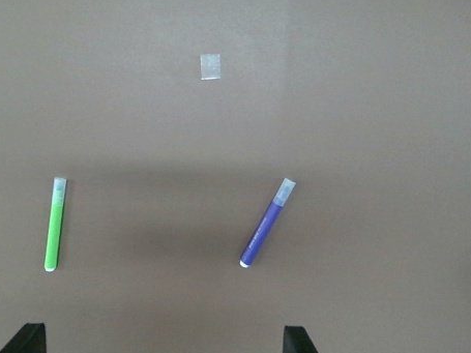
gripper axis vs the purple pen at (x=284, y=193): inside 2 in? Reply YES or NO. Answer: NO.
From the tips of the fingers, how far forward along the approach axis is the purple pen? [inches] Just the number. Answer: 14.8
